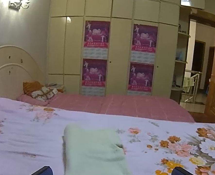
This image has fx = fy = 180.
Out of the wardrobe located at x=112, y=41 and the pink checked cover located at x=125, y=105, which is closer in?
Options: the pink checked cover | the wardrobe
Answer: the pink checked cover
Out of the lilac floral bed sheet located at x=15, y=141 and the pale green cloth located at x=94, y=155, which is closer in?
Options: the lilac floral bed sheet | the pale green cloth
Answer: the pale green cloth
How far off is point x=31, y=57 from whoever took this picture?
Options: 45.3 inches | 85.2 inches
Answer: 85.2 inches
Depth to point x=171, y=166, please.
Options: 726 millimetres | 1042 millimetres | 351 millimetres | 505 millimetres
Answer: 505 millimetres
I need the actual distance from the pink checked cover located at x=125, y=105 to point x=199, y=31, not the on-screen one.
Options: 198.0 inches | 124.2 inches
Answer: 198.0 inches
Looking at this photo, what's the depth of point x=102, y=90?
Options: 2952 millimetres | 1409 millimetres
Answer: 2952 millimetres
